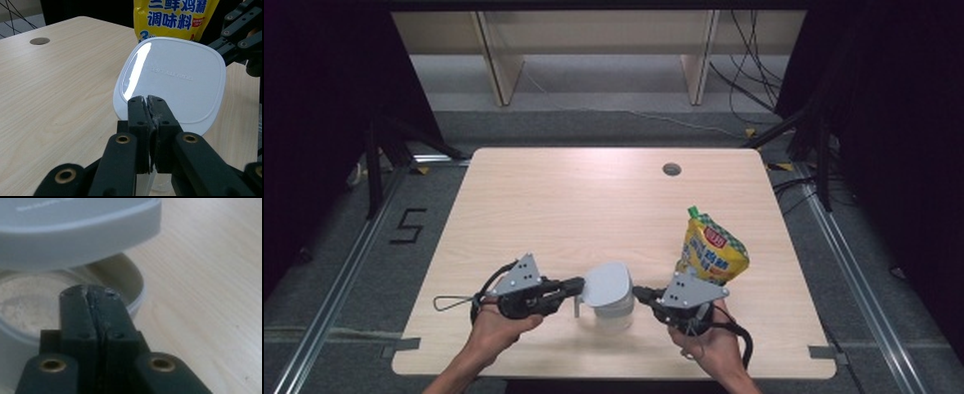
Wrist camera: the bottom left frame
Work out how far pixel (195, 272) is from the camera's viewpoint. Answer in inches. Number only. 14.0
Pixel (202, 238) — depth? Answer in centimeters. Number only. 40.9
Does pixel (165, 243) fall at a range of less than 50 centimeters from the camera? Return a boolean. True
